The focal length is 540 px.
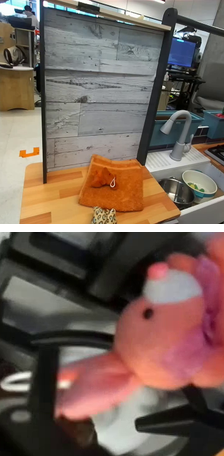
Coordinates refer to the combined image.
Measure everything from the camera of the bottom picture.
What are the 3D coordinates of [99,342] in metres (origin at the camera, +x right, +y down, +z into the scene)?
(-0.005, -0.001, 0.209)

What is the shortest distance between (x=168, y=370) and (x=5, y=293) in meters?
0.085

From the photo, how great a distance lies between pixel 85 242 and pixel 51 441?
0.356ft

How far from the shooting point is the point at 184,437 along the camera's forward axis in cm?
25.2

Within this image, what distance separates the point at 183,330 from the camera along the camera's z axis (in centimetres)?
15.2

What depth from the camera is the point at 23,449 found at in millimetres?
100

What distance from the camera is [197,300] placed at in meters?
0.154

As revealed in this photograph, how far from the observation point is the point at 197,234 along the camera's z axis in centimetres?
18.1

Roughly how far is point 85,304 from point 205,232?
51 millimetres

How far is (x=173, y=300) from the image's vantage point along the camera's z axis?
0.505 ft

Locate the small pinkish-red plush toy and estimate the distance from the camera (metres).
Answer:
(215, 322), 0.155 metres

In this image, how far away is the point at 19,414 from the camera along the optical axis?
11.2 centimetres

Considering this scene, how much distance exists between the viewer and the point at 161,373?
0.155 m

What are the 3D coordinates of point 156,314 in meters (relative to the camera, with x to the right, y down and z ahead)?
(0.013, -0.009, 0.155)
